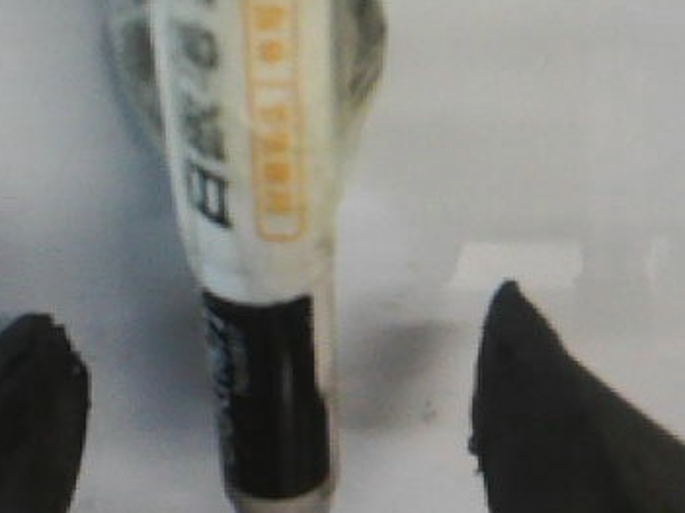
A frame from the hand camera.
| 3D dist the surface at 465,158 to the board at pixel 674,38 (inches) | 1 |
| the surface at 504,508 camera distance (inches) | 4 |
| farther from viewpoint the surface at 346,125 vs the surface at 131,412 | surface at 131,412 |
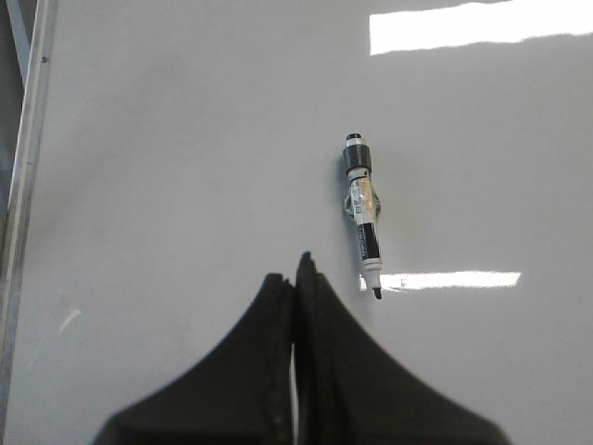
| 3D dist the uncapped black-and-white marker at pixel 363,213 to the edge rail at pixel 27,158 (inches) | 12 |
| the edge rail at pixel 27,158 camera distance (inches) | 16 |
